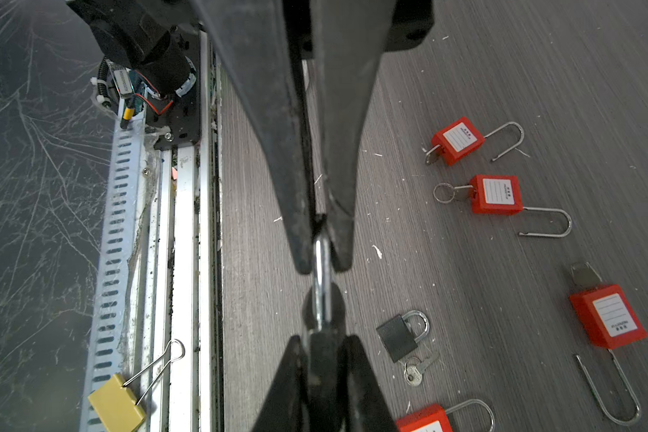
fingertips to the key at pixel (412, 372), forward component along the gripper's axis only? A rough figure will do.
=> Roughly 4 inches
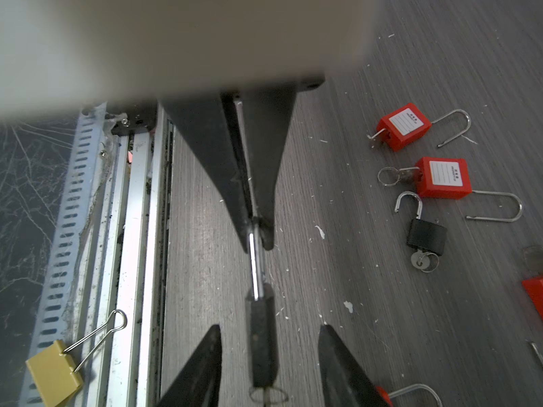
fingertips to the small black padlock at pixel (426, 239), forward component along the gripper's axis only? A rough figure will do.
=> Roughly 5 inches
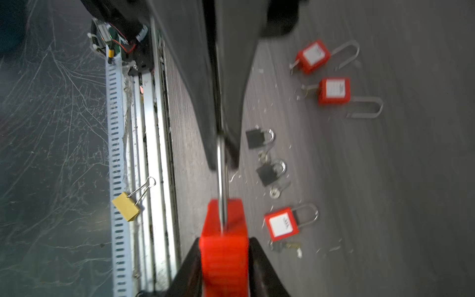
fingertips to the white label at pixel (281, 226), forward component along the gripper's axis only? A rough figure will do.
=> Roughly 5 inches
